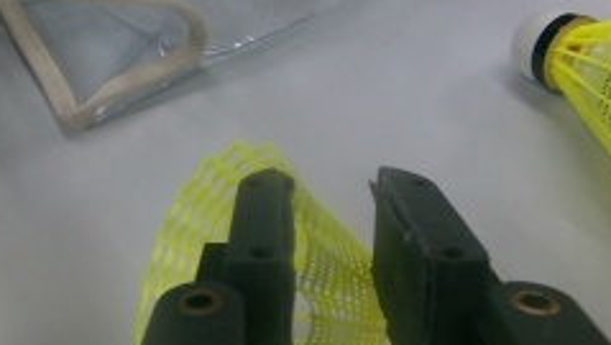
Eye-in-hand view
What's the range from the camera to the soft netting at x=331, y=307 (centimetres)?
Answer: 12.2 centimetres
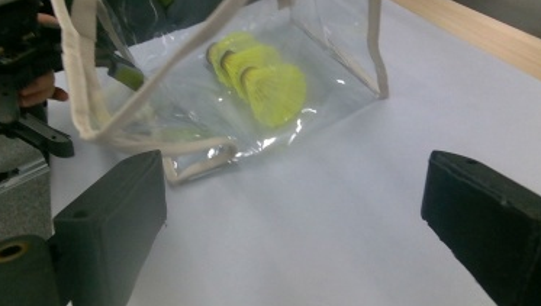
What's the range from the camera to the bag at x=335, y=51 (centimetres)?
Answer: 39.6 centimetres
